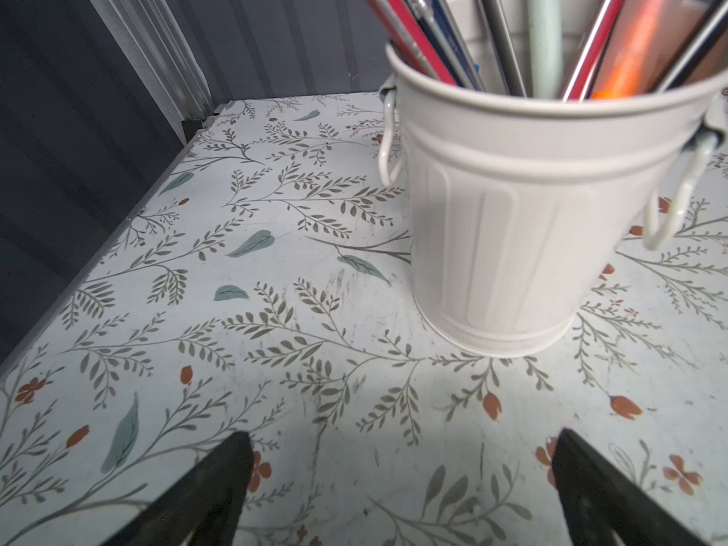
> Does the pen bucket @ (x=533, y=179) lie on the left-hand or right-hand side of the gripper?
right
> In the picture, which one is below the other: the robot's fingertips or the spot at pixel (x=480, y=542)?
the spot at pixel (x=480, y=542)
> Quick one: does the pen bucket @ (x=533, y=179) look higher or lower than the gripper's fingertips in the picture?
higher
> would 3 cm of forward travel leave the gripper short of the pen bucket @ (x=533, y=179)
nope
